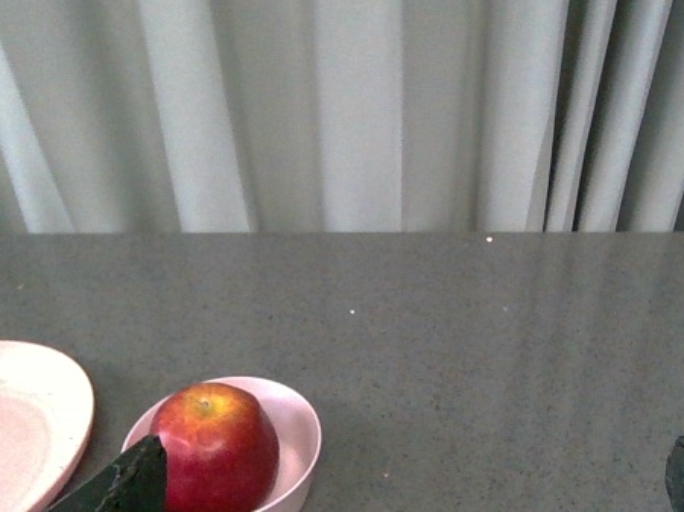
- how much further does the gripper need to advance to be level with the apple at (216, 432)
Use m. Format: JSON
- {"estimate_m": 0.183}
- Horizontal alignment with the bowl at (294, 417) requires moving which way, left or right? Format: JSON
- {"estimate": "left"}
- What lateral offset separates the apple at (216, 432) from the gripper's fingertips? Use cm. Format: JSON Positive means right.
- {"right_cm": -9.2}
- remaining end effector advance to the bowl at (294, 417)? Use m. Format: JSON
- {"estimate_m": 0.237}
